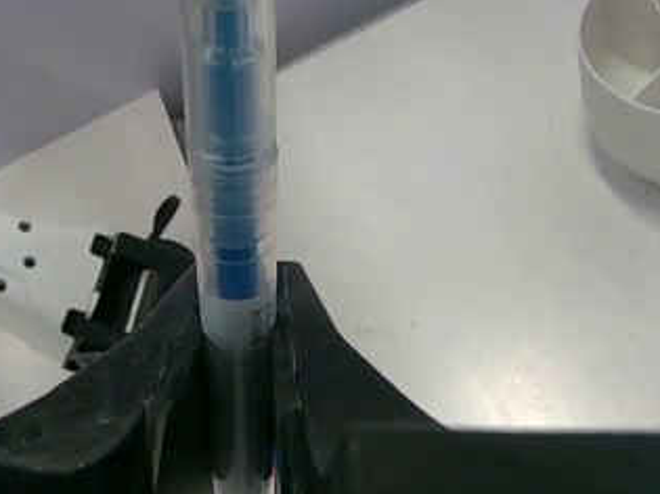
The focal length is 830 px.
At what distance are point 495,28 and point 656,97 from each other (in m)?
0.202

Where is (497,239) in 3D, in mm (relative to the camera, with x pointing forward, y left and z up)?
(562, -112, 6)

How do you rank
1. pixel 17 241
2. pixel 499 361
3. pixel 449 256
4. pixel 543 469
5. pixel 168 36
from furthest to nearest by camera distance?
pixel 168 36 > pixel 449 256 > pixel 499 361 > pixel 17 241 > pixel 543 469

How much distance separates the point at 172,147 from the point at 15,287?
285 mm

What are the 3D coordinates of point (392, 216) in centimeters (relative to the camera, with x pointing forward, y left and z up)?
(59.5, -4.4, 2.3)

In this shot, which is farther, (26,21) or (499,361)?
(26,21)

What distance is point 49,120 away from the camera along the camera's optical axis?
0.704 m

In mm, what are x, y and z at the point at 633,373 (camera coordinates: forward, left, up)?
(493, -175, -72)

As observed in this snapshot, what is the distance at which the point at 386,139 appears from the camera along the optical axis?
2.076 ft

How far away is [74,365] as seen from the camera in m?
0.444

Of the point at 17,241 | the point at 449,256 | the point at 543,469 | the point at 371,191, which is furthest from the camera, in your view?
the point at 371,191

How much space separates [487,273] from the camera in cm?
55.1

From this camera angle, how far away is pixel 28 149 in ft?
2.363

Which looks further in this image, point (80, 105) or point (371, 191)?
point (80, 105)

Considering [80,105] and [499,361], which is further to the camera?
[80,105]

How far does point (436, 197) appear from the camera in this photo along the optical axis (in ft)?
1.946

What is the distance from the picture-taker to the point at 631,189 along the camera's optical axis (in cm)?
55.3

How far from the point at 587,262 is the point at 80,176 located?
1.362ft

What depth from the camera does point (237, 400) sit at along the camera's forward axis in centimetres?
11.8

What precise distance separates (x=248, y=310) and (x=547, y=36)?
588 millimetres

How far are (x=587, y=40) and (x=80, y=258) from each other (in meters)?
0.335

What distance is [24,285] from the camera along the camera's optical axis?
1.378 ft

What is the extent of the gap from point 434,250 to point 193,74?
1.616ft
